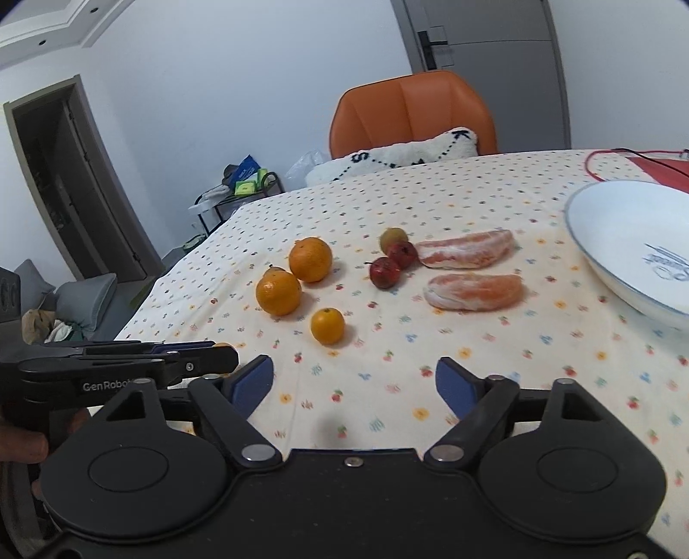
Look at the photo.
What's the camera depth reading for the plate located at [620, 241], in m? A rough figure will do. Just the number.
=> 0.2
Estimate the camera's range to the point at [212, 229]. Give it in m. A rough figure will do. Just the number.
=> 2.2
camera to the point at [607, 195] distance pls
Give it in m. A rough figure will do. Just the number.
=> 0.2
Which of these two is further from the camera: the point at [478, 68], the point at [508, 410]?
=> point at [478, 68]
Estimate depth: the point at [361, 21]. Give it in m. A rough figure will do. Just the number.
=> 1.3
